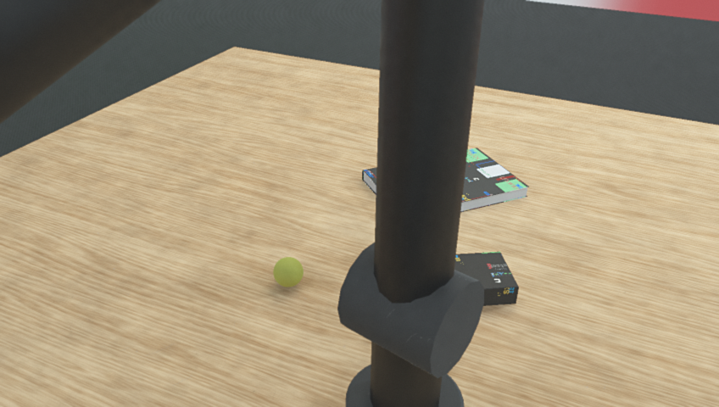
1. Order the ball @ (288, 271) and the spot at pixel (654, 169) by distance to the camera: which is closest? Format: JSON
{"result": "ball @ (288, 271)"}
2. Order the spot at pixel (144, 94) and the spot at pixel (471, 161) by distance to the camera: which is closest? Format: JSON
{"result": "spot at pixel (471, 161)"}
3. Order the spot at pixel (164, 181) and the spot at pixel (372, 97) by distance to the camera: which is closest? Format: JSON
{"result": "spot at pixel (164, 181)"}
4. How far does the spot at pixel (487, 159) lie from the point of view of this shot? [inches] A rough figure will do. Format: JSON
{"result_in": 44}
